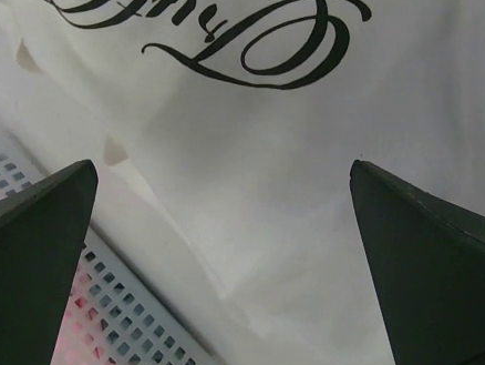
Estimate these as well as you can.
If the robot grabbed at the view's centre and missed the white basket located at [119, 334], on which side of the white basket located at [119, 334] did that attempt land, right or left?
Answer:
right
To get rid of the part of the white basket located at [119, 334] with a single half-width crop, which side should I cut away, right or left?
Answer:
left
